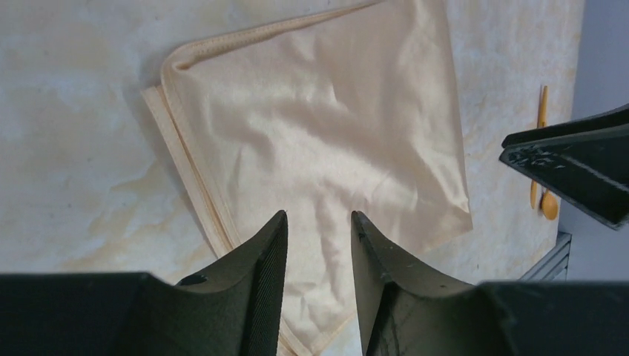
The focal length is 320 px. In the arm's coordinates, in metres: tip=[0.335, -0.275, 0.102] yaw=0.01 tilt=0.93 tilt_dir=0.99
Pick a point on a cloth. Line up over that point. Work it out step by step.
Cloth: pixel (304, 105)
Spot straight below the gripper: (247, 193)
Gap right in the picture ≈ 0.043 m
Gap up in the picture ≈ 0.059 m
Picture right, in the arm's axes = (cos(yaw), sin(yaw)) = (cos(0.01), sin(0.01)) = (1.000, 0.010)
Picture up, in the arm's axes = (-sin(yaw), cos(yaw)) = (-0.010, 1.000)
Move = gap right * picture right + gap up * picture up = 0.043 * (1.000, 0.010) + 0.059 * (-0.010, 1.000) = (0.042, 0.059) m
Target = tip + move = (0.335, -0.275) + (0.042, 0.059) = (0.377, -0.216) m
Length of the move = sqrt(0.042^2 + 0.059^2) = 0.072 m
Lined up to begin with (within 0.02 m)? 0.072 >= 0.02, so no
